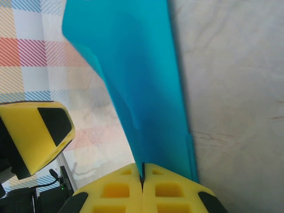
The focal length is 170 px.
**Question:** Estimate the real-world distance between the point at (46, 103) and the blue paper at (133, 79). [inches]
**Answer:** 2.7

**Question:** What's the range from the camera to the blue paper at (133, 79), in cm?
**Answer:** 10.4

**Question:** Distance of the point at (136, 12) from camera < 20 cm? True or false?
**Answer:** true

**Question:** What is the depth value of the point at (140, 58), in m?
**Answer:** 0.096

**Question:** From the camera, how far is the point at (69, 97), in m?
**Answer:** 0.304

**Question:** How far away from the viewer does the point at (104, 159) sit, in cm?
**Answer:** 18.5

